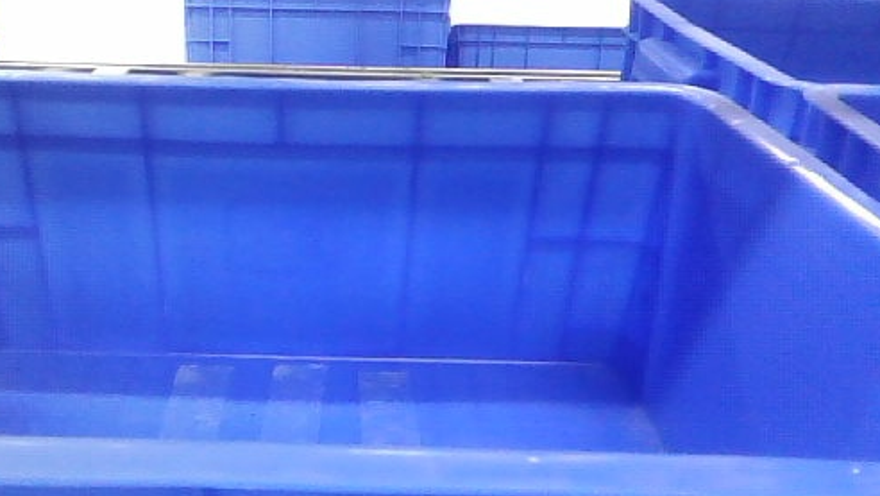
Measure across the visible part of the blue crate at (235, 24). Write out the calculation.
Physical size ≈ 41.7 cm
Edge pixels: (186, 23), (447, 29)
Apparent size = √((447 − 186)² + (29 − 23)²) = 261 px
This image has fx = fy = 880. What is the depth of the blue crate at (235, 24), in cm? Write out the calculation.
Distance = focal length × physical size / apparent size = 880 × 41.7 / 261 = 140.6 cm
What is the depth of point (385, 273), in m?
0.487
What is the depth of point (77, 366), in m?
0.507
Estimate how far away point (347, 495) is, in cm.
17.9
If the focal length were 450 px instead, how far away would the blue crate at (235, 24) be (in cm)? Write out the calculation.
Distance = focal length × physical size / apparent size = 450 × 41.7 / 261 = 71.9 cm
